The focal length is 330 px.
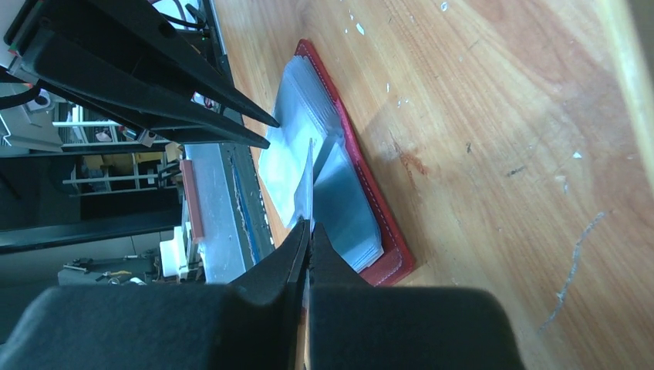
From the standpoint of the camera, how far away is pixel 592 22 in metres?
0.080

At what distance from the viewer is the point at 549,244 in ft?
0.309

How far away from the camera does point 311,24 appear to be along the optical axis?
0.691ft

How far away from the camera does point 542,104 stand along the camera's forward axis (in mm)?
92

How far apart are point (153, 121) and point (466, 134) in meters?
0.192

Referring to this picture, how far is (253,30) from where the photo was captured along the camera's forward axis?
315 mm

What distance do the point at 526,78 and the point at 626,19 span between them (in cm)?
2.4

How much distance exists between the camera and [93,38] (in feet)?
0.578

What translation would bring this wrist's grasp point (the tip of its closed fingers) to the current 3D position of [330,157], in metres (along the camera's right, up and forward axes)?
(0.009, 0.033, 0.029)

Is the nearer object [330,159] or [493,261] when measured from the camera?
[493,261]

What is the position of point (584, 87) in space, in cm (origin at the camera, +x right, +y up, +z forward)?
(6.6, 2.4, 8.3)

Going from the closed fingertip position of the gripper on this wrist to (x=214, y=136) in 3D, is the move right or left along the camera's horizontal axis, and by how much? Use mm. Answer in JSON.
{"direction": "left", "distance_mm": 68}

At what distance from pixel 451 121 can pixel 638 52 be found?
0.053 metres

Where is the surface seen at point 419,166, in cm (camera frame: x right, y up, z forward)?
(4.0, 0.7, 13.7)

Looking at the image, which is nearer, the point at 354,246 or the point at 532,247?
the point at 532,247

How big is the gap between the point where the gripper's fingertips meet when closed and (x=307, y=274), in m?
0.060

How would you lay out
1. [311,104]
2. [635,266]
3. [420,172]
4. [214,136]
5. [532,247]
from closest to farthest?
[635,266] < [532,247] < [420,172] < [311,104] < [214,136]

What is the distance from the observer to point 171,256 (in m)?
1.023

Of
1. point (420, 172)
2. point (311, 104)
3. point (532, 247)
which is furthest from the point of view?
point (311, 104)

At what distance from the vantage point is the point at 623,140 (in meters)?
0.077

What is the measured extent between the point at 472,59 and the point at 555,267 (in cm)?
7.0

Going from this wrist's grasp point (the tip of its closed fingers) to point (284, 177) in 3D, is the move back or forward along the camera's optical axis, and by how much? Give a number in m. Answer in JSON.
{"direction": "forward", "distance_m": 0.078}

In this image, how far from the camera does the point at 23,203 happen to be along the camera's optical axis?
155.46 inches

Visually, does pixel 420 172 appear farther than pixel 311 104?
No

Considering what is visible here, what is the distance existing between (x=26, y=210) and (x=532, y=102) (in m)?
5.300

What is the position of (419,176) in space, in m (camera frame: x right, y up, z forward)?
(0.040, 0.003, 0.138)
